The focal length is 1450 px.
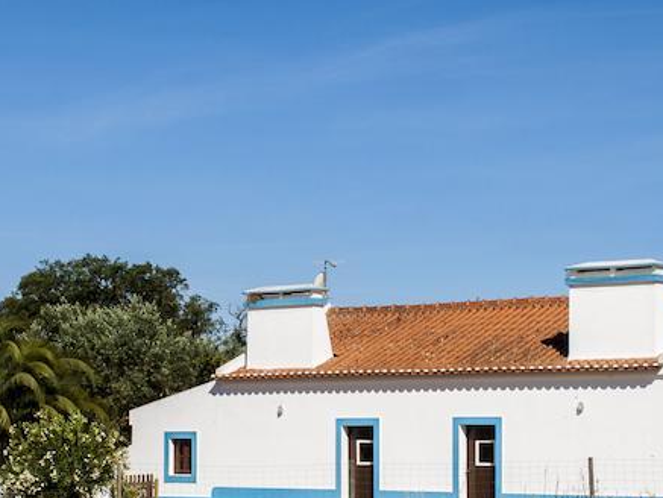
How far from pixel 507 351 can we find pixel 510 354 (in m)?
0.23

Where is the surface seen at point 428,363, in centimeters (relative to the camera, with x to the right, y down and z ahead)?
(210, 249, 3140)

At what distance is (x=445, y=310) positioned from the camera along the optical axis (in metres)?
34.9

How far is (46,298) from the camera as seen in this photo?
6732 centimetres

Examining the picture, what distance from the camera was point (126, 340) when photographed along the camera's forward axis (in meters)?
43.0

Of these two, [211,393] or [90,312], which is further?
[90,312]

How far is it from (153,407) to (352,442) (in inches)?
221

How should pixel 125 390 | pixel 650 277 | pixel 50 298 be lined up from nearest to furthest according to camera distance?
pixel 650 277 → pixel 125 390 → pixel 50 298

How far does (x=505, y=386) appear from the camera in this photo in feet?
99.2

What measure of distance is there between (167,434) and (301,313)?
4481mm

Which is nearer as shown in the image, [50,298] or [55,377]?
[55,377]

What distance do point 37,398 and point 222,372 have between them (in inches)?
176

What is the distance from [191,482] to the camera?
3409 centimetres

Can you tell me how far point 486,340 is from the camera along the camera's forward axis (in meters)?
32.2

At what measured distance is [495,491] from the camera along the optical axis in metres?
30.1

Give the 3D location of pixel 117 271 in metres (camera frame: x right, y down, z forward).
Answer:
(-10.10, 1.04, 68.06)

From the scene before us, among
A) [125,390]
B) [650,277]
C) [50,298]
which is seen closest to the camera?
[650,277]

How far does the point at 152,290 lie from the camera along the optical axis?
6795cm

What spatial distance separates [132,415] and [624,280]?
42.1 ft

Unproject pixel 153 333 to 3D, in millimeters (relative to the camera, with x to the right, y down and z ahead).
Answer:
(-5398, 2559, 43785)

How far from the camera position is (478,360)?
1221 inches

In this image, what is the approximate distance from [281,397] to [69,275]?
3656 centimetres

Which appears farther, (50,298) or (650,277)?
(50,298)
